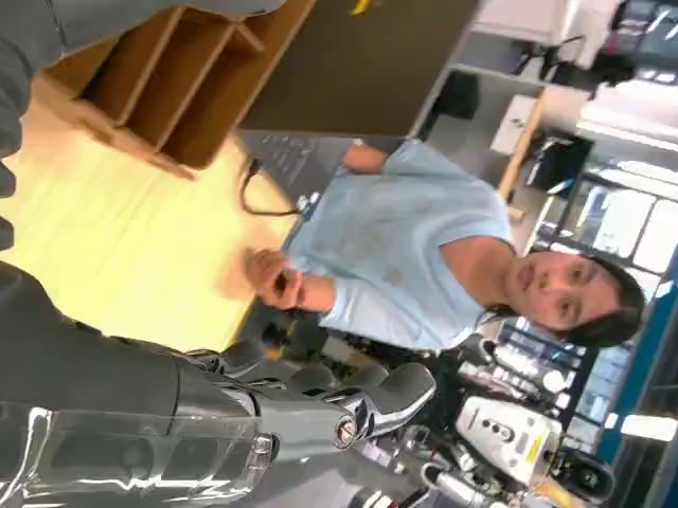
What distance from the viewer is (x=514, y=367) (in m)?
1.98

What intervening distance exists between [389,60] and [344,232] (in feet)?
2.12

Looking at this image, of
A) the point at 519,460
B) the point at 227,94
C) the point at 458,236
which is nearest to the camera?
the point at 227,94

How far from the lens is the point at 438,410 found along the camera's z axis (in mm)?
2039

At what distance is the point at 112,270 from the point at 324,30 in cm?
32.2

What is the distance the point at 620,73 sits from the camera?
3.77m

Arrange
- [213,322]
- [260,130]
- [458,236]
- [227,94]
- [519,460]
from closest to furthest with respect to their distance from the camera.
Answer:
1. [227,94]
2. [260,130]
3. [213,322]
4. [458,236]
5. [519,460]

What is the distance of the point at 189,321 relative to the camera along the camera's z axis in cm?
57.4

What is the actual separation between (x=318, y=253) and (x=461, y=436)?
127.8 cm

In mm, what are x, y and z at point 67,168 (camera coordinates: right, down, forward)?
(-217, -68, 356)

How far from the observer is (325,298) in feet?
2.86

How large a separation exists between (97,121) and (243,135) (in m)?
0.26

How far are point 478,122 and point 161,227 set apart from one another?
2.85 meters

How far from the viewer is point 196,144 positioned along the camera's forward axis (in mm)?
305

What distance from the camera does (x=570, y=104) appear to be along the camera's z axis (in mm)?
2431

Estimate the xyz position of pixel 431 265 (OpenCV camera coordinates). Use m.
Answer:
(0.192, 0.023, 0.964)

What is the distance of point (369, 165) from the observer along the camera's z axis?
1031 millimetres

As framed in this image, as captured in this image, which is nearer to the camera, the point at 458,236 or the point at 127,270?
the point at 127,270

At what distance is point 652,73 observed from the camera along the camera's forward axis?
435.3 cm

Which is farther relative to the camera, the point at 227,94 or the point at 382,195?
the point at 382,195

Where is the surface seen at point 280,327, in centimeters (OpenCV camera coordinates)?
(-26.5, 32.9, 204.0)

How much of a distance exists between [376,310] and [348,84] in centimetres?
60.4

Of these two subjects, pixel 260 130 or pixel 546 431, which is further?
pixel 546 431
